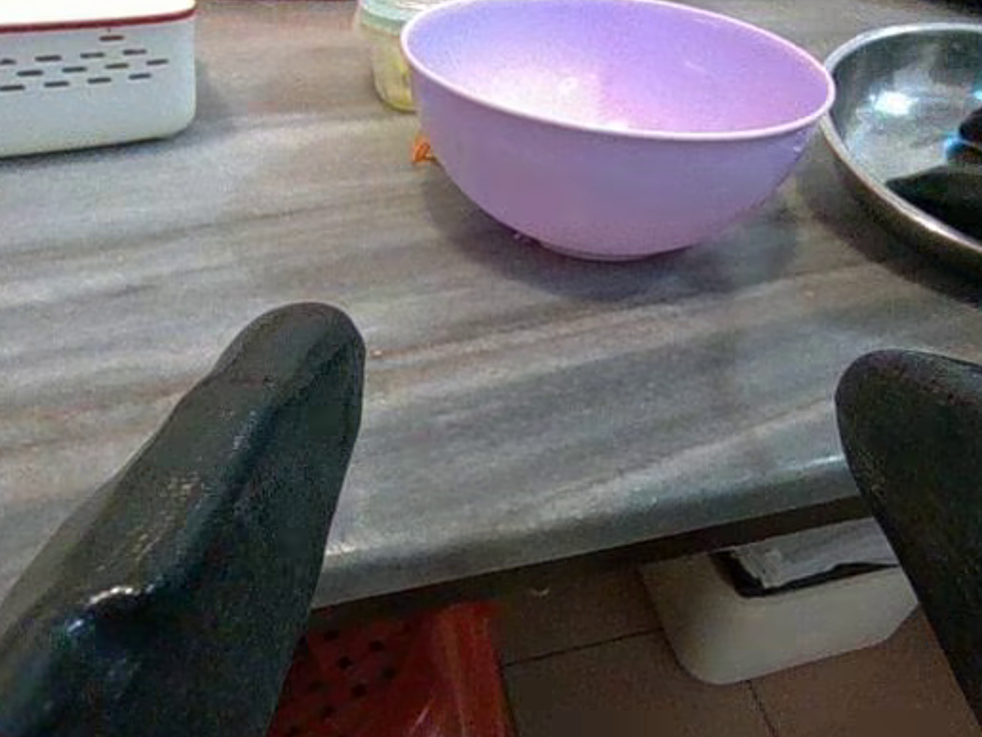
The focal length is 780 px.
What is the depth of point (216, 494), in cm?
6.1
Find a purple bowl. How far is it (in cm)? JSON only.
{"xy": [566, 75], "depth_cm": 31.6}
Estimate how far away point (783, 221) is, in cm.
28.7
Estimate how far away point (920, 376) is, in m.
0.088
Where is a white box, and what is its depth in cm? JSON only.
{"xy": [727, 637], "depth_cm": 78.3}
